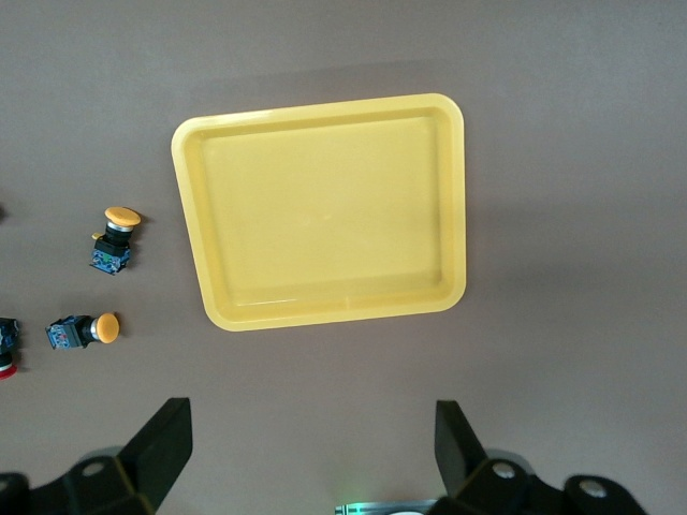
Where should a robot be, right or left of the yellow button at pixel column 122, row 217, to push it away from the side edge of the picture it's nearest? left
In normalised coordinates running from -1 at the left edge to +1 at the right edge, is the yellow button at pixel column 122, row 217's horizontal coordinate positive or negative? negative
